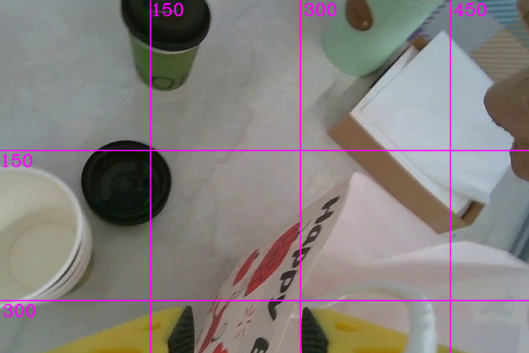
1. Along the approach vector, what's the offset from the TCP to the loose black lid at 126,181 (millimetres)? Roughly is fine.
279 millimetres
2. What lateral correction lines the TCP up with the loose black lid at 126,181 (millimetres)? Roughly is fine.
Left by 129 millimetres
